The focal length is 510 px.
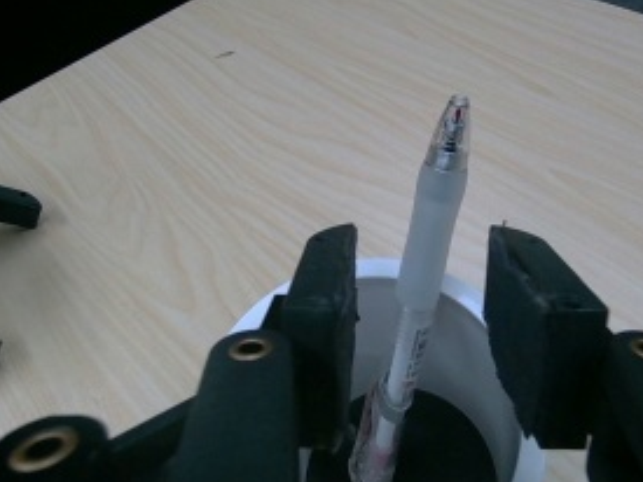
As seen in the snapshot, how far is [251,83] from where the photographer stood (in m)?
0.383

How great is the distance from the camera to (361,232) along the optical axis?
27.6cm

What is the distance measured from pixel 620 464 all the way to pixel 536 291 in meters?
0.026

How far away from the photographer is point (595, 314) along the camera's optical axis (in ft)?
0.226

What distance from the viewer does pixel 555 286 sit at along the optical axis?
76mm

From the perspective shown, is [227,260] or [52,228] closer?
[227,260]

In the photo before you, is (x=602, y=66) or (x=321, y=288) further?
(x=602, y=66)

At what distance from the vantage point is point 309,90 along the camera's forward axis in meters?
0.363

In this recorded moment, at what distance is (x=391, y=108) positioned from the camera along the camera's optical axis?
331 mm

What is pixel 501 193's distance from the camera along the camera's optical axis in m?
0.270

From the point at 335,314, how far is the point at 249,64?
1.185 ft

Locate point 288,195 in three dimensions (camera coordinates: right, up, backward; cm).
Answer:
(-1.9, 2.7, -30.5)

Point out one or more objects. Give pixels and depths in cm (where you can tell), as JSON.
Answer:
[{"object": "pen", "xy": [433, 216]}, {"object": "cup", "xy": [466, 293], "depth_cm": 12.2}]

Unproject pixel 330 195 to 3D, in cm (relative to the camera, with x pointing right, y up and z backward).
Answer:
(0.6, 2.7, -29.7)

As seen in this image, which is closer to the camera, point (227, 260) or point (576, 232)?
point (576, 232)

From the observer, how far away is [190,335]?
262mm

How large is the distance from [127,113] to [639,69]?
0.359 m

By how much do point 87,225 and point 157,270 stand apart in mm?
68
